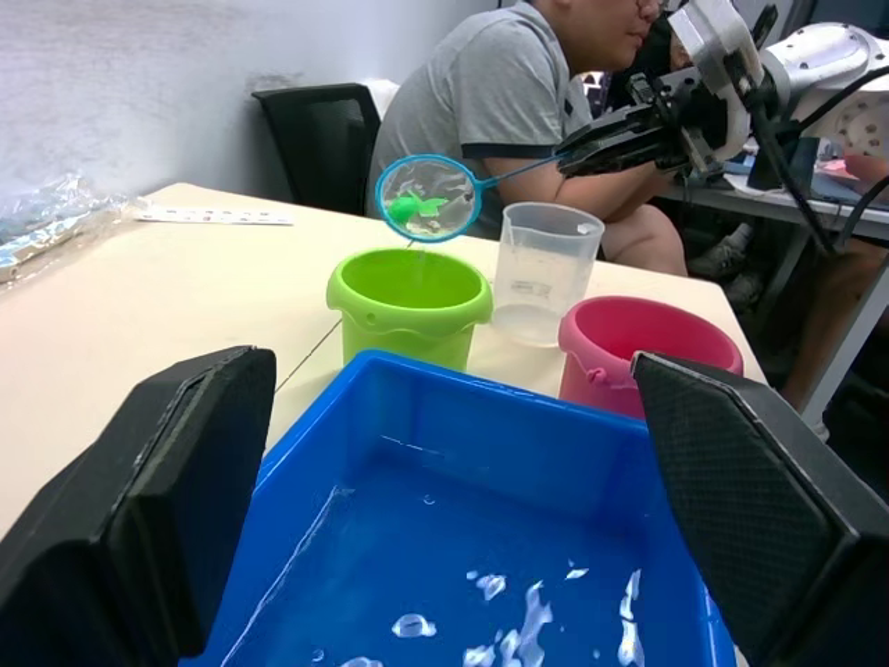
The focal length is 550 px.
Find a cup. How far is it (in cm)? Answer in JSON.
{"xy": [550, 242], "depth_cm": 47.4}
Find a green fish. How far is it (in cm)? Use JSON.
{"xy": [406, 207], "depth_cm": 38.7}
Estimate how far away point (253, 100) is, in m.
1.064
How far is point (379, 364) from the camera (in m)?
0.313
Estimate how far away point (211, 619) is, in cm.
7.1
